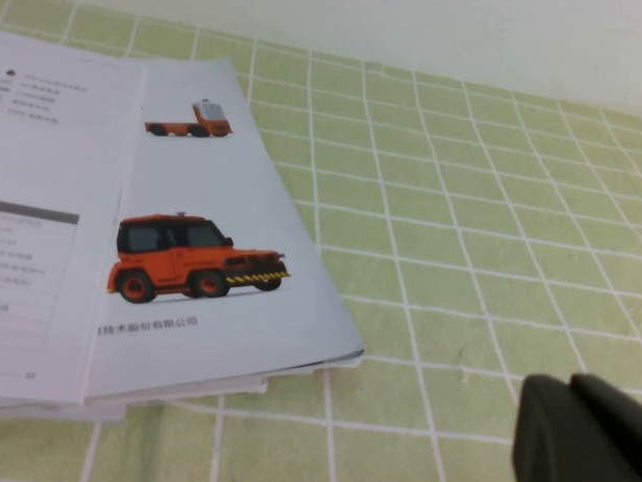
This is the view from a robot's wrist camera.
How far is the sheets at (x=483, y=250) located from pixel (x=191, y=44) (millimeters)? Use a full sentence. As the crow flies, the sheets at (x=483, y=250) to pixel (x=191, y=44) is 254 mm.
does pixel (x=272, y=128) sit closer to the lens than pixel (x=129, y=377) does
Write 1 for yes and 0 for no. 0
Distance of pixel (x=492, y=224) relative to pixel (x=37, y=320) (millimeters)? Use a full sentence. A string stretched from pixel (x=37, y=320) to pixel (x=492, y=224) would measure 272 mm.
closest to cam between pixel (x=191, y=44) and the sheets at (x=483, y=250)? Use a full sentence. Of pixel (x=191, y=44) and the sheets at (x=483, y=250), the shallower in depth is the sheets at (x=483, y=250).
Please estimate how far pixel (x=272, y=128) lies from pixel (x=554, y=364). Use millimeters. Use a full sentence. In the real scene, pixel (x=272, y=128) and pixel (x=554, y=364) are separated by 220 mm, point to point.
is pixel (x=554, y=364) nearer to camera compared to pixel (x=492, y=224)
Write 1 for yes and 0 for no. 1
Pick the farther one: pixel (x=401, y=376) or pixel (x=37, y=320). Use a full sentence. When pixel (x=401, y=376) and pixel (x=37, y=320) are compared by camera distance, the farther is pixel (x=401, y=376).
